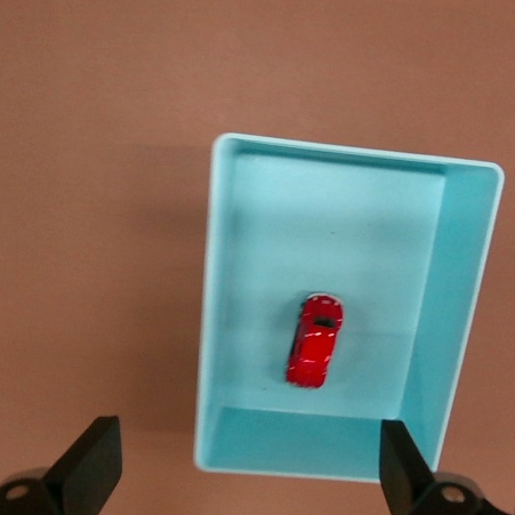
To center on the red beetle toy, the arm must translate right.
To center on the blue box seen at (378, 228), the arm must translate right.
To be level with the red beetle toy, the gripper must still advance 29.0 centimeters.
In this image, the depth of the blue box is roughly 47.7 centimeters.
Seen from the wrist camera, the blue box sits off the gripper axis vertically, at 6.7 centimeters up.
